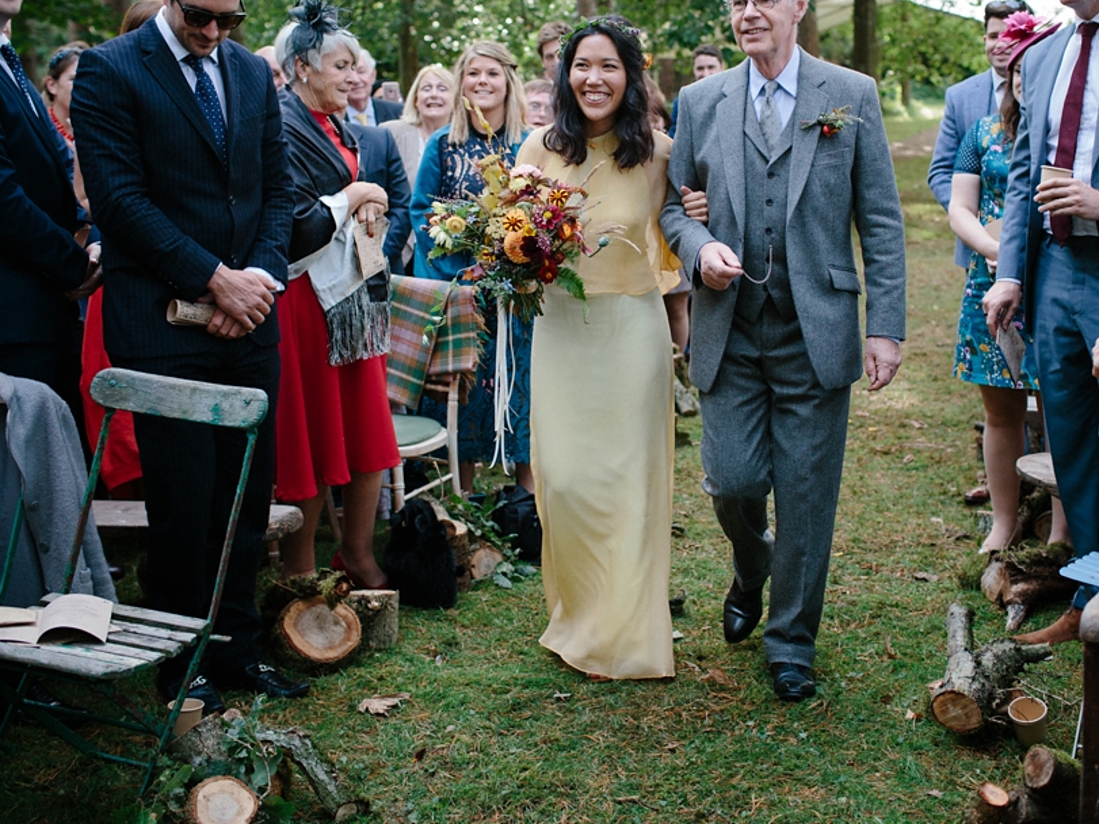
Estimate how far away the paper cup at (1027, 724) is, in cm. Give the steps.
Edge pixels: (1027, 695), (1027, 747)
Real size ≈ 15.9 cm
Apparent size = 747 − 695 = 52 px
Focal length ≈ 1160 px
Depth = focal length × real size ÷ apparent size = 1160 × 15.9 ÷ 52 = 354.7 cm
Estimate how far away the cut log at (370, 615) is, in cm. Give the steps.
Edge pixels: (372, 589), (372, 650)
Real size ≈ 23.9 cm
Apparent size = 650 − 589 = 61 px
Depth = focal length × real size ÷ apparent size = 1160 × 23.9 ÷ 61 = 454.5 cm
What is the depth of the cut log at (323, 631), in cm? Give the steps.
Edge pixels: (273, 631), (361, 631)
Real size ≈ 33.2 cm
Apparent size = 361 − 273 = 88 px
Depth = focal length × real size ÷ apparent size = 1160 × 33.2 ÷ 88 = 437.6 cm
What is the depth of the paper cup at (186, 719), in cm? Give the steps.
Edge pixels: (198, 697), (175, 737)
Real size ≈ 14.2 cm
Apparent size = √((198 − 175)² + (737 − 697)²) = 46 px
Depth = focal length × real size ÷ apparent size = 1160 × 14.2 ÷ 46 = 358.1 cm
